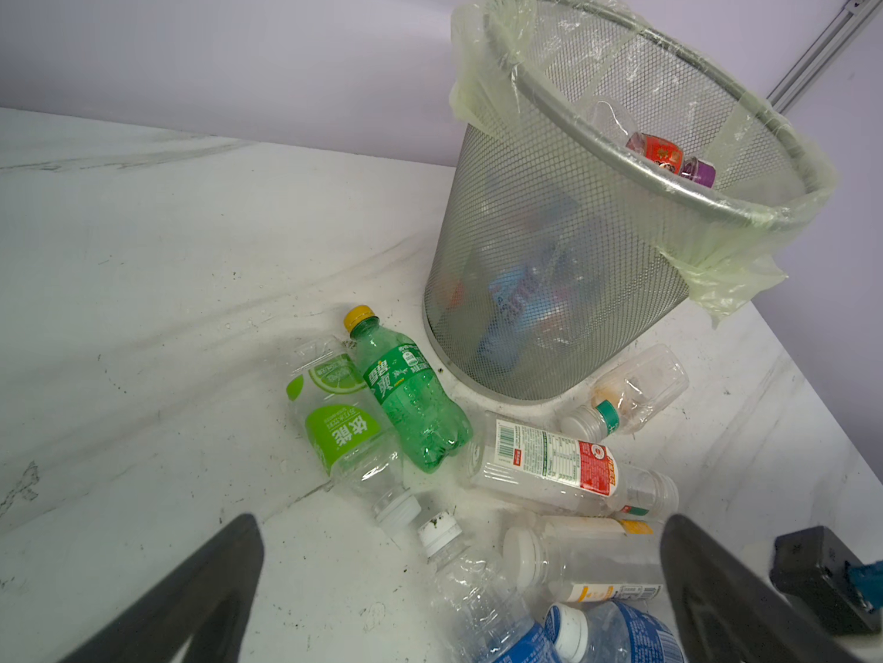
forward gripper travel left to the white-capped bottle at (591, 559) (centimetres): 14.0
forward gripper travel left to the blue label at (661, 650) (centimetres): 9.2
forward gripper travel left to the white cap at (438, 530) (centimetres): 14.3
shift to point the jaws at the blue label at (661, 650) (centimetres): right 14.6, down 24.7
Image-frame vertical shift to point the jaws at the white-capped bottle at (591, 559): down
required lateral move for the white-capped bottle at (591, 559): right
